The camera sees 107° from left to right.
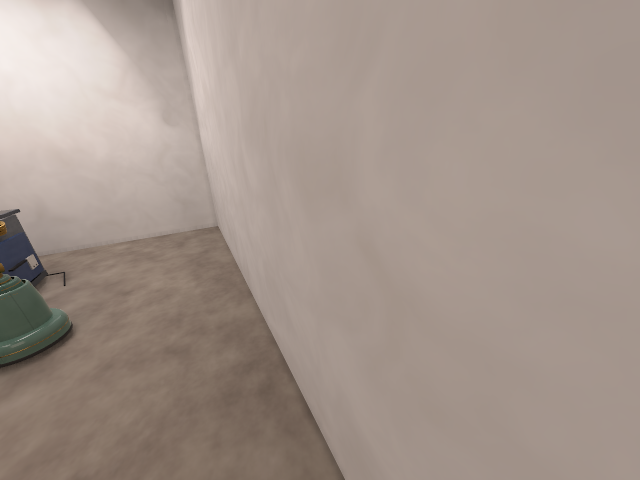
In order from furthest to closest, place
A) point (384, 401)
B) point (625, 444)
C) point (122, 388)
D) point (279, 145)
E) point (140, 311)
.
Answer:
1. point (140, 311)
2. point (122, 388)
3. point (279, 145)
4. point (384, 401)
5. point (625, 444)

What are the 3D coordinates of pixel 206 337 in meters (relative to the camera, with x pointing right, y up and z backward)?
(-0.881, -0.756, -1.825)

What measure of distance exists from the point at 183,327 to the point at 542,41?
92.69 inches

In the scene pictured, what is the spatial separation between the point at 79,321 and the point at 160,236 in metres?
2.209

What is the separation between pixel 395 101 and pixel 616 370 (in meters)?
0.430

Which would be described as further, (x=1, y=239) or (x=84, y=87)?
(x=84, y=87)

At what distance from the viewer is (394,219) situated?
1.484ft

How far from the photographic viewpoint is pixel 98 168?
3.412 meters

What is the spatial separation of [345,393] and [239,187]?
150.2 cm

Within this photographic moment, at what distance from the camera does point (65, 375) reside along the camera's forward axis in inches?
61.02

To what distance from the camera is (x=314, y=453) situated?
1.115 m

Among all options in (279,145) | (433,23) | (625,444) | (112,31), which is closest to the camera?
(625,444)

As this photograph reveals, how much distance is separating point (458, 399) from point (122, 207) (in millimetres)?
4740

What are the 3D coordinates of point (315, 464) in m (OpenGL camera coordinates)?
(-0.021, -1.027, -1.076)

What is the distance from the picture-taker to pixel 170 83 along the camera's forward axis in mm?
3504

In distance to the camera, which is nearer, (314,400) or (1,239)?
(314,400)

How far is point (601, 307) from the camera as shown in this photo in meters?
0.233

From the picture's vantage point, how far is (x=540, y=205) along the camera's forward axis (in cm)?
25.8

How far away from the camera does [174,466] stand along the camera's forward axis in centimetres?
108.5

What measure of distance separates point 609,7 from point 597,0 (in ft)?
0.040

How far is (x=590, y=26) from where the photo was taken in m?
0.204

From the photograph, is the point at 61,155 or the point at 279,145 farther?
the point at 61,155

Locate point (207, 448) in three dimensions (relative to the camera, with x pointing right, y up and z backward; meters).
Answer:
(-0.549, -1.017, -1.147)
